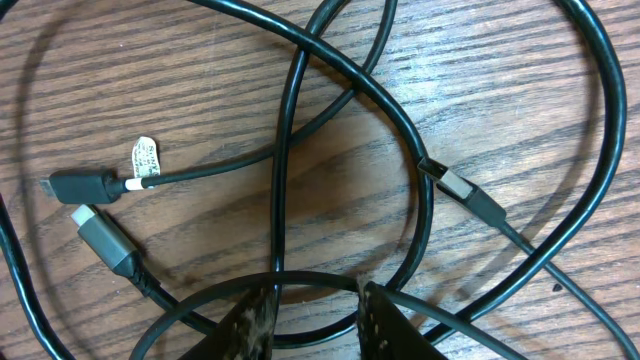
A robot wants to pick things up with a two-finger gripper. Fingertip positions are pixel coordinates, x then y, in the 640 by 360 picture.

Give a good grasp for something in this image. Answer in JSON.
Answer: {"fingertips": [[315, 305], [322, 236]]}

